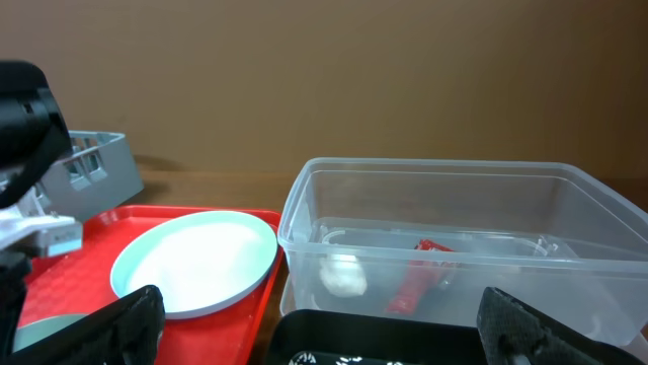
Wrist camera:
I need the distance between the fingertips and the red wrapper at (426,273). Give it in centimeters.
Measured at the fingertips, my distance to the red wrapper at (426,273) is 18.6 cm.

I need the distance between the fingertips and the plate at (204,257). Give it in centimeters.
Measured at the fingertips, my distance to the plate at (204,257) is 34.1 cm.

